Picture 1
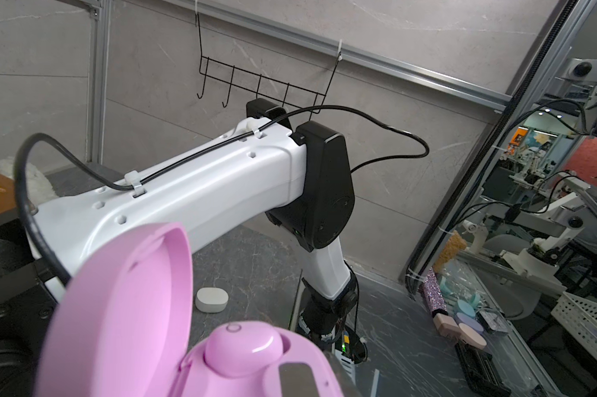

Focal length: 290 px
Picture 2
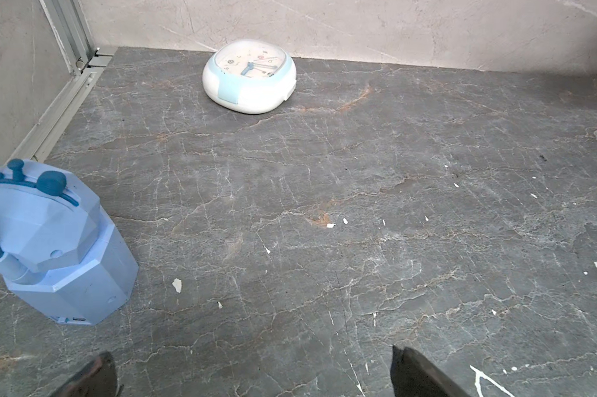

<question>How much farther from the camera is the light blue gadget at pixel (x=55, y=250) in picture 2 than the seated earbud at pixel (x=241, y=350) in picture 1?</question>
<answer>66 mm.</answer>
